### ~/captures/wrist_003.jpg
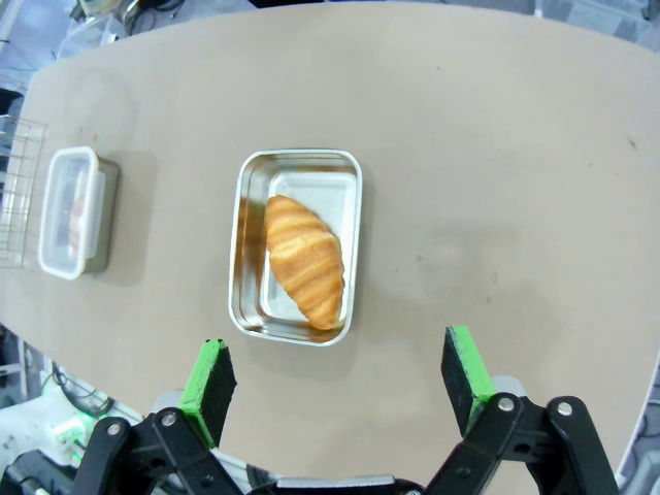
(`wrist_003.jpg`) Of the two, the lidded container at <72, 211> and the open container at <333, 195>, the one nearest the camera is the open container.
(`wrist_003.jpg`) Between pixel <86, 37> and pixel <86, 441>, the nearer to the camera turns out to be pixel <86, 441>.
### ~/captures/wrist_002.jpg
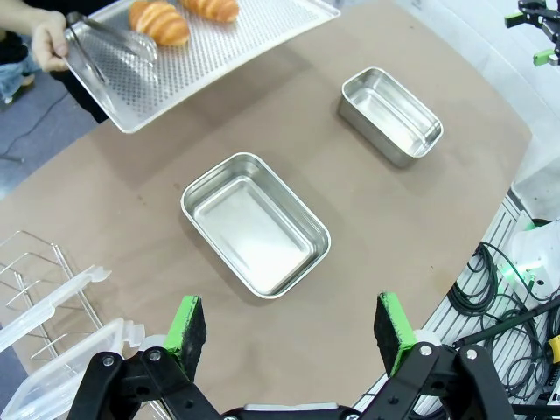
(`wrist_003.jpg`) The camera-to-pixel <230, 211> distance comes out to 43 cm.
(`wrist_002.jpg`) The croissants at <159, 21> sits 34 cm from the camera.
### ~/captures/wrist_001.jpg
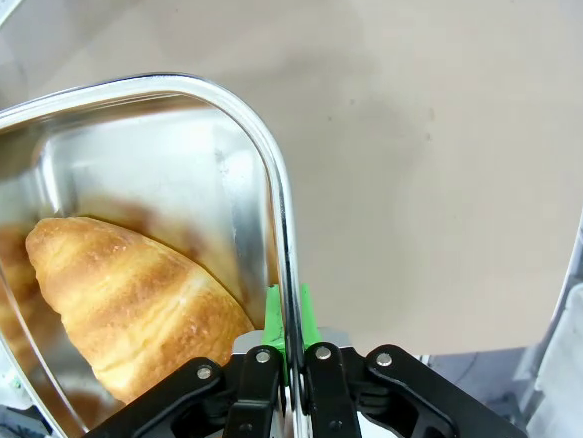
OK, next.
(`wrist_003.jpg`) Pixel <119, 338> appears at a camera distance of 48 cm.
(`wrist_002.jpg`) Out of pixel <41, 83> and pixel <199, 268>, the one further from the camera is pixel <41, 83>.
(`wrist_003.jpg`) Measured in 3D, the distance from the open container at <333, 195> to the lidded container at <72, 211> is 44 cm.
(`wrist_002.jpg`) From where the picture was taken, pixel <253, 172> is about 46 cm away.
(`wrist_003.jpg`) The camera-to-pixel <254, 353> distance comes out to 42 cm.
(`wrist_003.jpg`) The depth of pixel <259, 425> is 41 cm.
